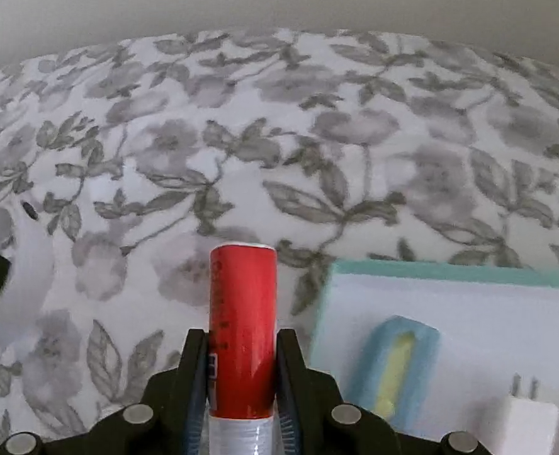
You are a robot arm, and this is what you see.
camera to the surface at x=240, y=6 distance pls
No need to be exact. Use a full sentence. The z-distance from the camera to the surface at x=240, y=6 is 41 centimeters.
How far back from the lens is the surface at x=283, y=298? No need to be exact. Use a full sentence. The camera is separated from the surface at x=283, y=298 by 23 centimeters.
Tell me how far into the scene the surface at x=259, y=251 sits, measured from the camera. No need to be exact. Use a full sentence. Seen from the camera, the surface at x=259, y=251 lies at a depth of 11 centimeters.
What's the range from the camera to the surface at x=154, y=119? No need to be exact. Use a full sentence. The surface at x=154, y=119 sits 33 centimeters from the camera.
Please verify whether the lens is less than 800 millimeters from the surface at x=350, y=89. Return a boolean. true
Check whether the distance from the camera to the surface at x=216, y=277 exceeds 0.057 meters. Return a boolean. true
